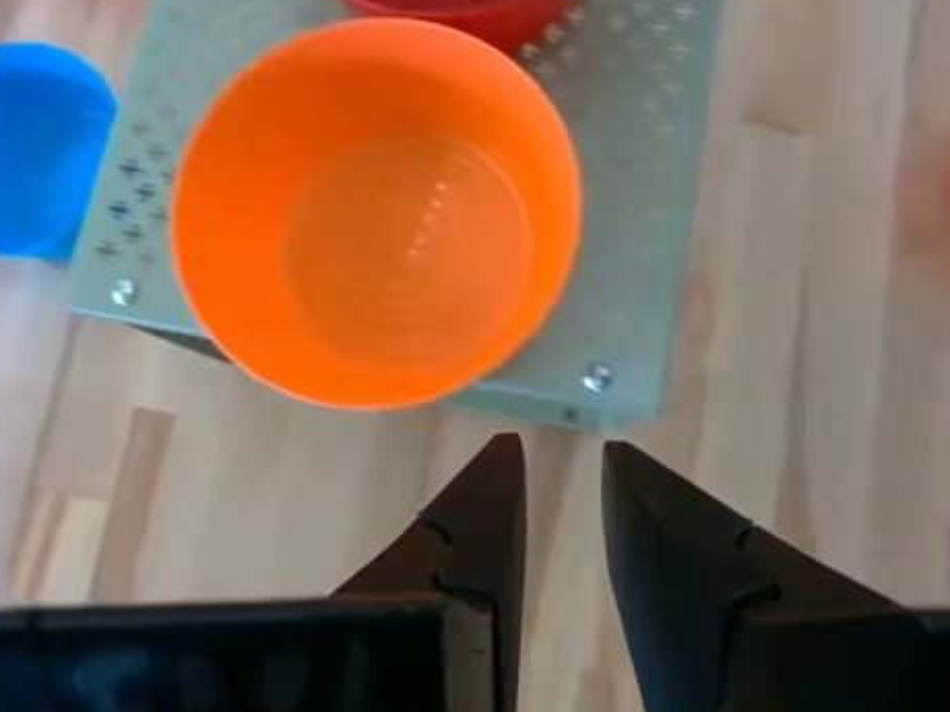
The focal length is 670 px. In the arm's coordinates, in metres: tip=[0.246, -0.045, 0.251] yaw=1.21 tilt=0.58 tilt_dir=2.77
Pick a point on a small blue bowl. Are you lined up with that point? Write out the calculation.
Small blue bowl: at (9, 120)
Spot straight below the gripper: (525, 497)
Gap right in the image ≈ -0.298 m
Gap up in the image ≈ 0.214 m
Image right, in the arm's axes = (cos(yaw), sin(yaw)) = (cos(1.21), sin(1.21)) = (0.353, 0.936)
Image up, in the arm's axes = (-sin(yaw), cos(yaw)) = (-0.936, 0.353)
Move = gap right · image right + gap up · image up = -0.298 · (0.353, 0.936) + 0.214 · (-0.936, 0.353) = (-0.305, -0.203) m
Goal = tip + move = (0.246, -0.045) + (-0.305, -0.203) = (-0.059, -0.248) m
Length of the move = √((-0.305)² + (-0.203)²) = 0.366 m
Lined up (within 0.02 m)? 0.366 ≥ 0.02, so no
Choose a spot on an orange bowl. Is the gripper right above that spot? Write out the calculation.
Orange bowl: at (374, 207)
Spot straight below the gripper: (525, 497)
Gap right in the image ≈ -0.055 m
Gap up in the image ≈ 0.094 m
Image right, in the arm's axes = (cos(yaw), sin(yaw)) = (cos(1.21), sin(1.21)) = (0.353, 0.936)
Image up, in the arm's axes = (-sin(yaw), cos(yaw)) = (-0.936, 0.353)
Move = gap right · image right + gap up · image up = -0.055 · (0.353, 0.936) + 0.094 · (-0.936, 0.353) = (-0.107, -0.018) m
Goal = tip + move = (0.246, -0.045) + (-0.107, -0.018) = (0.139, -0.063) m
Length of the move = √((-0.107)² + (-0.018)²) = 0.109 m
Lined up (within 0.02 m)? 0.109 ≥ 0.02, so no
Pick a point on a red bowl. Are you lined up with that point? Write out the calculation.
Red bowl: at (498, 5)
Spot straight below the gripper: (525, 497)
Gap right in the image ≈ -0.012 m
Gap up in the image ≈ 0.149 m
Image right, in the arm's axes = (cos(yaw), sin(yaw)) = (cos(1.21), sin(1.21)) = (0.353, 0.936)
Image up, in the arm's axes = (-sin(yaw), cos(yaw)) = (-0.936, 0.353)
Move = gap right · image right + gap up · image up = -0.012 · (0.353, 0.936) + 0.149 · (-0.936, 0.353) = (-0.144, 0.041) m
Goal = tip + move = (0.246, -0.045) + (-0.144, 0.041) = (0.102, -0.004) m
Length of the move = √((-0.144)² + 0.041²) = 0.150 m
Lined up (within 0.02 m)? 0.150 ≥ 0.02, so no
